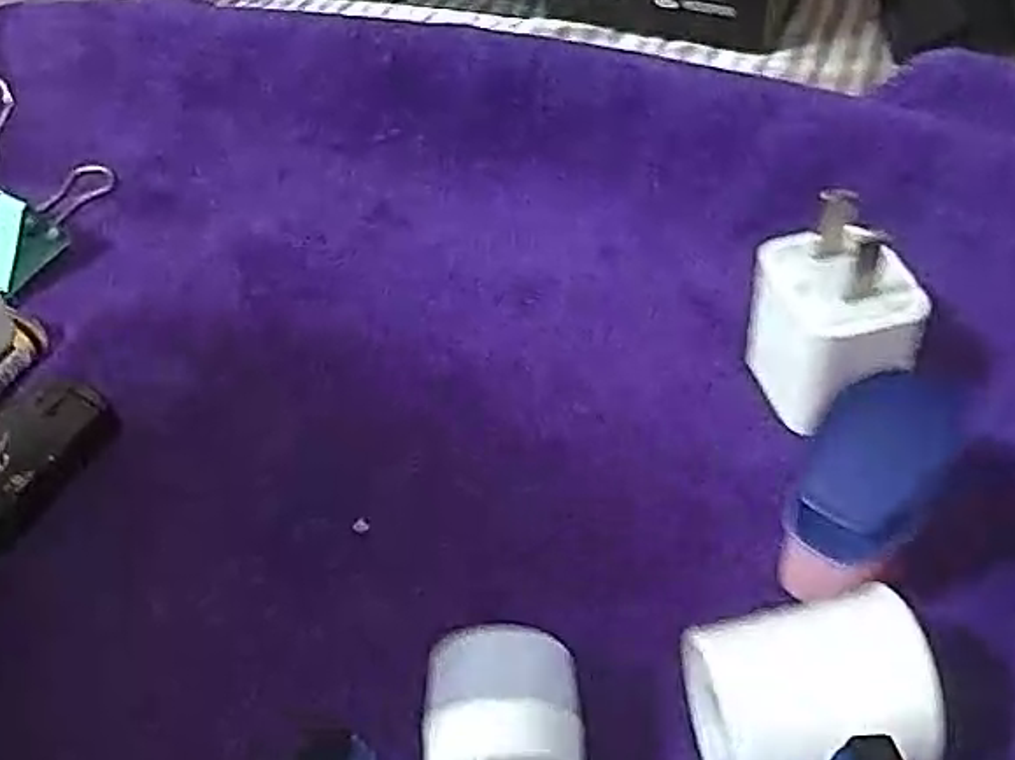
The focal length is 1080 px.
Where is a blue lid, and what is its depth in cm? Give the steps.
Pixel: (886, 442)
Edge pixels: (813, 432), (934, 496)
Size in the image = sqrt((934 - 813)^2 + (496 - 432)^2) = 137 px
Physical size ≈ 2.1 cm
Depth = focal length * physical size / size in the image = 1080 * 2.1 / 137 = 16.6 cm
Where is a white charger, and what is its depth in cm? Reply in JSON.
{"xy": [837, 300], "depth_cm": 19.0}
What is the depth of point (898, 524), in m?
0.159
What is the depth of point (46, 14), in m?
0.268
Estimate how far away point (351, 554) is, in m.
0.191
